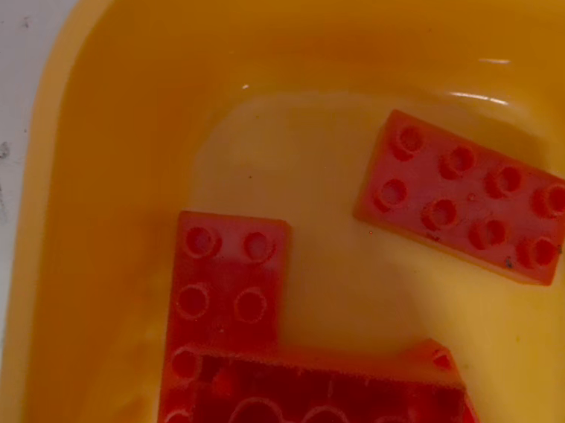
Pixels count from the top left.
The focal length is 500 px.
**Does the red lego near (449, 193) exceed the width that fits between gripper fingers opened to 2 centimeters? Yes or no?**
Yes

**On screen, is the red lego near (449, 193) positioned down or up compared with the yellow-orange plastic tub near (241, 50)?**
Down

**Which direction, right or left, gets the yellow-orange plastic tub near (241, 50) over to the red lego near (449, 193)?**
Right

